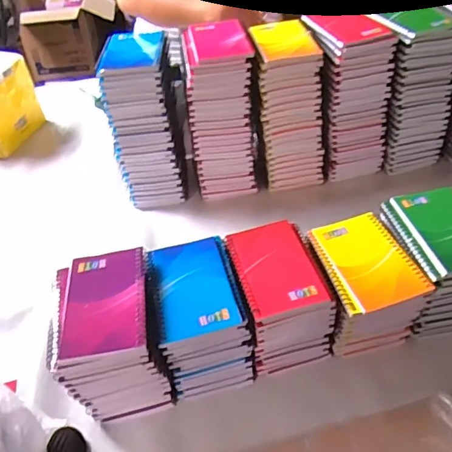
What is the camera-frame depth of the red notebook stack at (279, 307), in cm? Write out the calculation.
Edges: (268, 223), (302, 364)
Real size across the view ≈ 17.4 cm
Size in the image = √((302 - 268)² + (364 - 223)²) = 145 px
Focal length ≈ 470 px
Distance from the camera = focal length × real size / size in the image = 470 × 17.4 / 145 = 56.4 cm
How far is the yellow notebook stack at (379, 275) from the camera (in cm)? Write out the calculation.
Edges: (359, 214), (390, 344)
Real size across the view ≈ 16.0 cm
Size in the image = √((390 - 359)² + (344 - 214)²) = 134 px
Distance from the camera = focal length × real size / size in the image = 470 × 16.0 / 134 = 56.1 cm
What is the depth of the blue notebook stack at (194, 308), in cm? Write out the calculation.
Edges: (179, 244), (215, 391)
Real size across the view ≈ 17.6 cm
Size in the image = √((215 - 179)² + (391 - 244)²) = 151 px
Distance from the camera = focal length × real size / size in the image = 470 × 17.6 / 151 = 54.8 cm
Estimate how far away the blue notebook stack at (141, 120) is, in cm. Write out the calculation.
Edges: (128, 32), (157, 207)
Real size across the view ≈ 28.1 cm
Size in the image = √((157 - 128)² + (207 - 32)²) = 177 px
Distance from the camera = focal length × real size / size in the image = 470 × 28.1 / 177 = 74.6 cm
